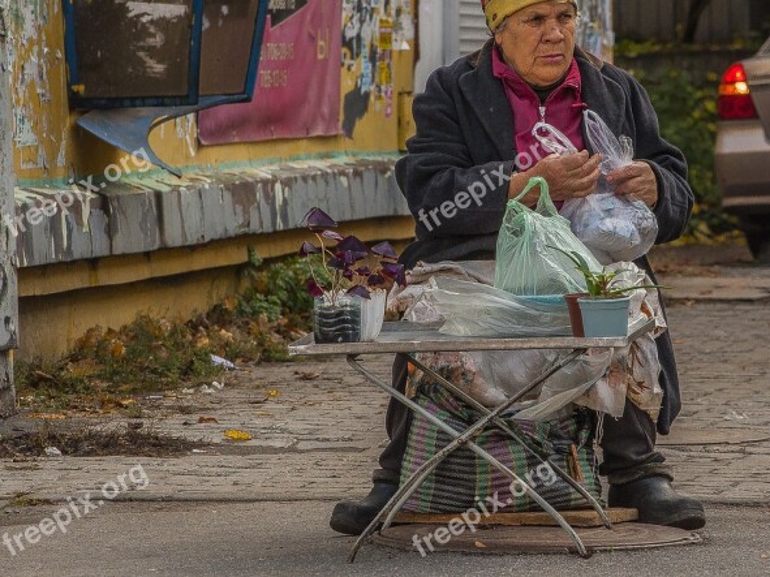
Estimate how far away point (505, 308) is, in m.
9.17
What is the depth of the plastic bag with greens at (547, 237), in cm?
932.1
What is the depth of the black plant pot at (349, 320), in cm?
901.0
